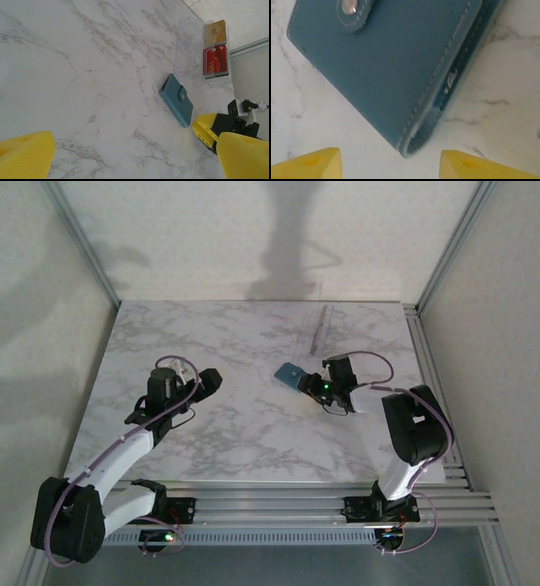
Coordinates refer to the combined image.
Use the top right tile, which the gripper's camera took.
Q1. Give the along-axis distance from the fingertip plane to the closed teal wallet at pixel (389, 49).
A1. about 30 mm

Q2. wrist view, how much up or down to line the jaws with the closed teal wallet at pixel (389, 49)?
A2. 30 mm up

